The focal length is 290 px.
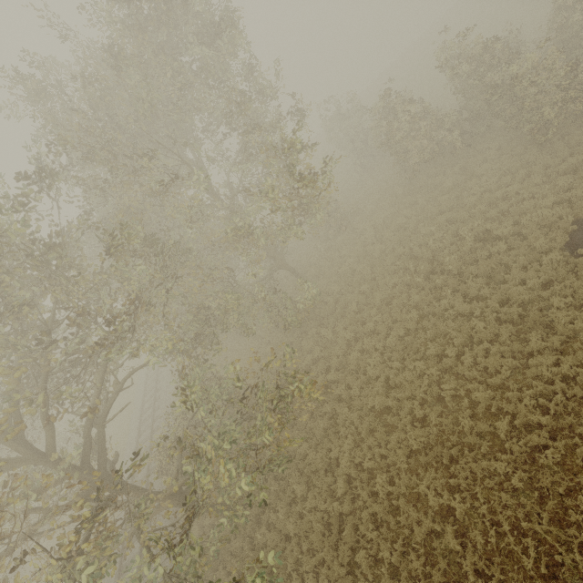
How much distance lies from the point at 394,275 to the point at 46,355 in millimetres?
14827

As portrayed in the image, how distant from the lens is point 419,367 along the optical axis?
1161 cm

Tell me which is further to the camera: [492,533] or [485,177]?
[485,177]

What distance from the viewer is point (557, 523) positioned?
7281 millimetres

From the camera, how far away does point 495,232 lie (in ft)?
42.2

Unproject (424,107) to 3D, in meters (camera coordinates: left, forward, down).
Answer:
(-8.27, 18.19, -11.45)

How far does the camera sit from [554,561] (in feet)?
22.9

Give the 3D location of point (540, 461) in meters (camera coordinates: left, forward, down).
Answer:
(-6.67, 7.81, 4.55)

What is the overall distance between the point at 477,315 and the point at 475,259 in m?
3.17

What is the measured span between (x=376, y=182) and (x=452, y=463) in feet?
64.5

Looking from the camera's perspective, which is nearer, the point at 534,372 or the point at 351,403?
the point at 534,372

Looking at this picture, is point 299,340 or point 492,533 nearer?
point 492,533

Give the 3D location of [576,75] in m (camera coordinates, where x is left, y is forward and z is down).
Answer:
(-12.67, 12.98, -9.63)

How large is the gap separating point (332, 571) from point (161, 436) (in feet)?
23.2

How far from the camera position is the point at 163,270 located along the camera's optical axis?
37.2 ft

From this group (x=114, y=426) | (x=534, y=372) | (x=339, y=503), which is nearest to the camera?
(x=534, y=372)

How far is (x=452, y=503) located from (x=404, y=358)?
5258 millimetres

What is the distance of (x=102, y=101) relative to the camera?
1007 centimetres

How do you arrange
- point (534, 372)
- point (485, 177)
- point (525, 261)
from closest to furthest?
point (534, 372), point (525, 261), point (485, 177)

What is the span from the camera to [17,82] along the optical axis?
9898mm

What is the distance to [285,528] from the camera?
11180 millimetres

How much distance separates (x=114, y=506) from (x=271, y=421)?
15.7 feet

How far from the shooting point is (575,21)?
1431 cm
